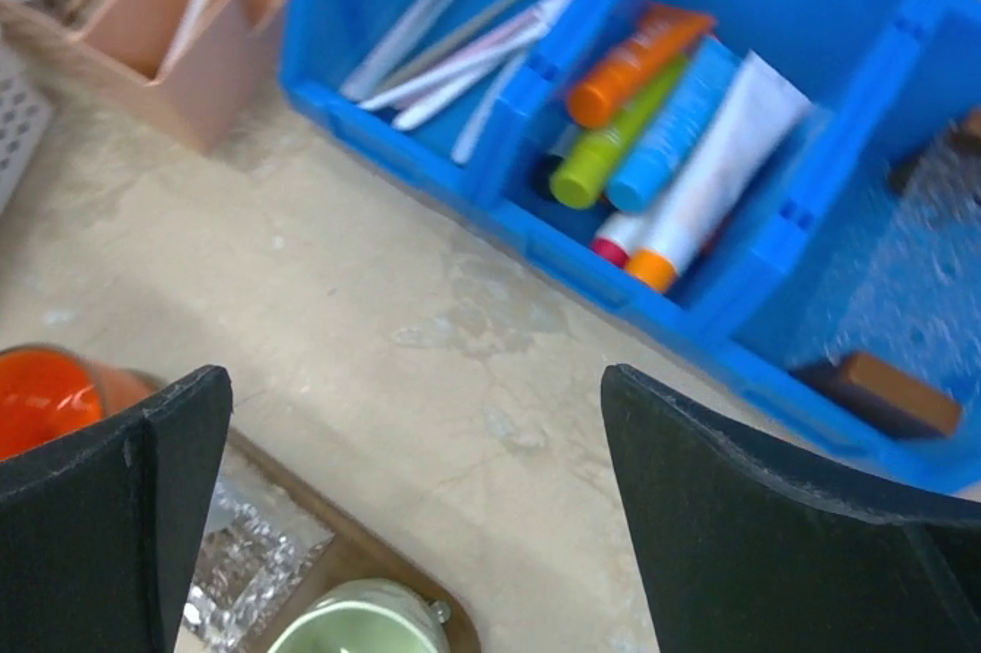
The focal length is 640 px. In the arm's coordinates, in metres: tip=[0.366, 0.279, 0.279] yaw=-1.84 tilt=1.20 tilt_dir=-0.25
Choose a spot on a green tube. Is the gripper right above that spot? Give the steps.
Green tube: pixel (601, 149)
Where the gripper would land: (437, 462)
Gap right in the image ≈ 0.103 m
Gap up in the image ≈ 0.183 m
Image right, in the arm's axes = (cos(yaw), sin(yaw)) = (cos(-1.84), sin(-1.84)) = (-0.266, -0.964)
Image up, in the arm's axes = (-sin(yaw), cos(yaw)) = (0.964, -0.266)
Move = gap right × image right + gap up × image up = 0.103 × (-0.266, -0.964) + 0.183 × (0.964, -0.266) = (0.149, -0.148) m
Target = tip + move = (0.366, 0.279) + (0.149, -0.148) = (0.515, 0.131) m
Distance to move = √(0.149² + (-0.148)²) = 0.210 m
Lined up (within 0.02 m)? 0.210 ≥ 0.02, so no
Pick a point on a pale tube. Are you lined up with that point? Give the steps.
Pale tube: pixel (763, 105)
Where the gripper would land: (437, 462)
Gap right in the image ≈ 0.208 m
Gap up in the image ≈ 0.214 m
Image right, in the arm's axes = (cos(yaw), sin(yaw)) = (cos(-1.84), sin(-1.84)) = (-0.266, -0.964)
Image up, in the arm's axes = (-sin(yaw), cos(yaw)) = (0.964, -0.266)
Move = gap right × image right + gap up × image up = 0.208 × (-0.266, -0.964) + 0.214 × (0.964, -0.266) = (0.151, -0.257) m
Target = tip + move = (0.366, 0.279) + (0.151, -0.257) = (0.517, 0.022) m
Distance to move = √(0.151² + (-0.257)²) = 0.298 m
Lined up (within 0.02 m)? 0.298 ≥ 0.02, so no
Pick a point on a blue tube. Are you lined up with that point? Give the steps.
Blue tube: pixel (665, 145)
Where the gripper would land: (437, 462)
Gap right in the image ≈ 0.143 m
Gap up in the image ≈ 0.187 m
Image right, in the arm's axes = (cos(yaw), sin(yaw)) = (cos(-1.84), sin(-1.84)) = (-0.266, -0.964)
Image up, in the arm's axes = (-sin(yaw), cos(yaw)) = (0.964, -0.266)
Move = gap right × image right + gap up × image up = 0.143 × (-0.266, -0.964) + 0.187 × (0.964, -0.266) = (0.142, -0.188) m
Target = tip + move = (0.366, 0.279) + (0.142, -0.188) = (0.508, 0.091) m
Distance to move = √(0.142² + (-0.188)²) = 0.236 m
Lined up (within 0.02 m)? 0.236 ≥ 0.02, so no
